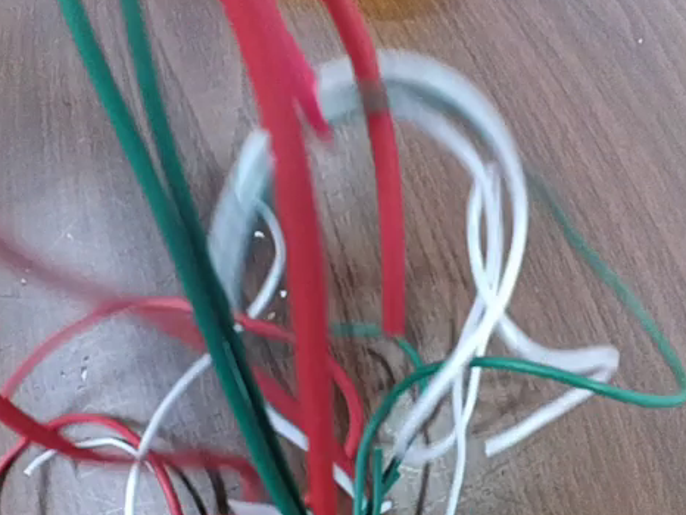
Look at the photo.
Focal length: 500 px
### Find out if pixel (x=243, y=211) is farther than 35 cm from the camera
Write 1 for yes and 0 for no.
0

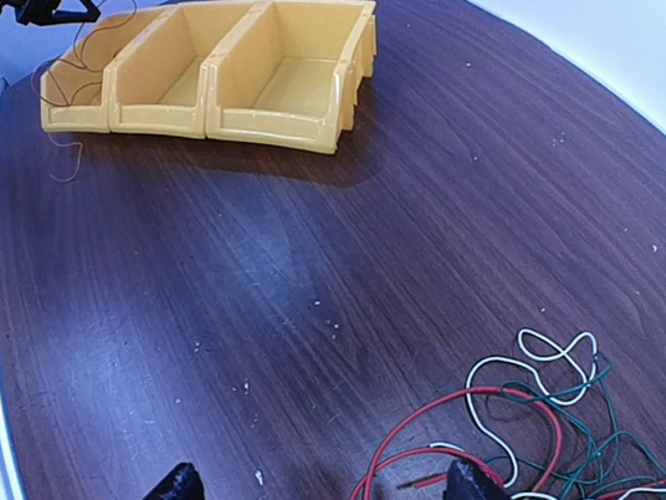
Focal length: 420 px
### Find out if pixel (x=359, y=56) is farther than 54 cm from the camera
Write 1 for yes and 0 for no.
0

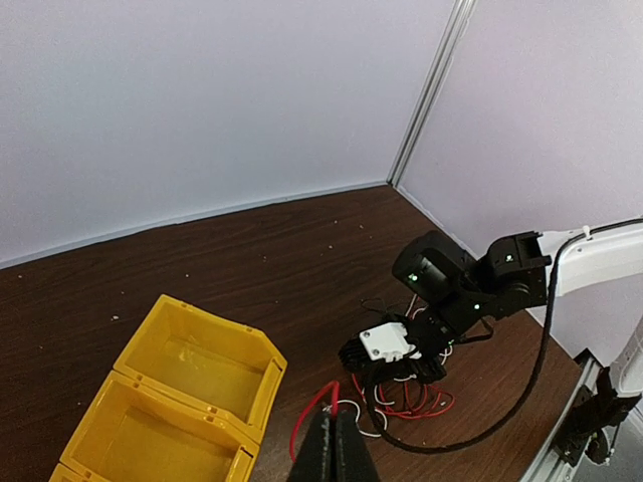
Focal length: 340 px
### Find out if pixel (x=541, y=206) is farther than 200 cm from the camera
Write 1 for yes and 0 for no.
0

